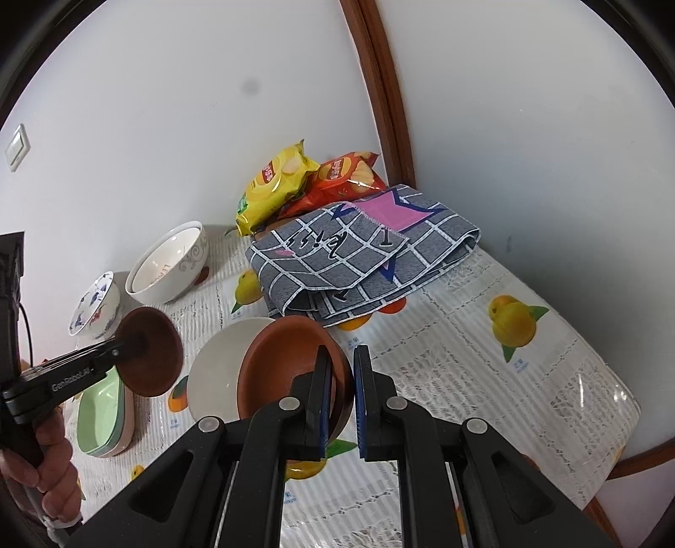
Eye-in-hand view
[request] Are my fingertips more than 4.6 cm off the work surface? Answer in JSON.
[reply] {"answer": true}
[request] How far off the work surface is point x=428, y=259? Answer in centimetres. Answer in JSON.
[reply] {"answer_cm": 2.9}
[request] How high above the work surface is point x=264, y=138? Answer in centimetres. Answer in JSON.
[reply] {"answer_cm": 14.5}
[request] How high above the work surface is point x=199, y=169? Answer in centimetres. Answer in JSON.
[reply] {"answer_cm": 14.7}
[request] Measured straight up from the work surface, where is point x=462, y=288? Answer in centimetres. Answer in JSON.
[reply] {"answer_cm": 0.0}
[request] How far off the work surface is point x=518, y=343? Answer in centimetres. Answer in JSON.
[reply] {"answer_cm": 0.0}
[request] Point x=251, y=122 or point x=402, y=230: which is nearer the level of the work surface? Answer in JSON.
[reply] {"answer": "point x=402, y=230"}
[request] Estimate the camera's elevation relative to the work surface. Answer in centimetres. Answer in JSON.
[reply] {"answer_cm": 23.2}
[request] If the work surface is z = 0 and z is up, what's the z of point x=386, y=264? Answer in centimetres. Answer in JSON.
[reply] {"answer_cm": 2.1}
